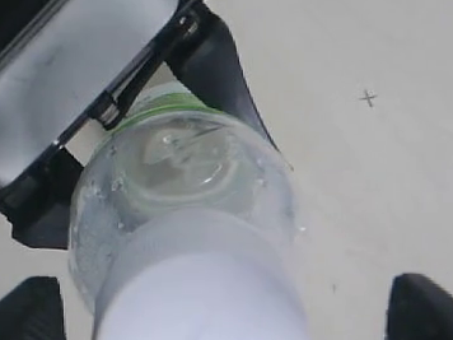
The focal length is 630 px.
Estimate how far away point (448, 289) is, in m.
0.352
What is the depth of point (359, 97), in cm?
34.9
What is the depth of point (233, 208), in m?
0.148
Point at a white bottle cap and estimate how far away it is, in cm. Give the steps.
Pixel: (201, 334)
Endpoints: (96, 328), (306, 328)
Size in the image = 306 - 96 = 210 px
Real size ~ 3.9 cm
Depth = focal length * real size / size in the image = 630 * 3.9 / 210 = 11.7 cm
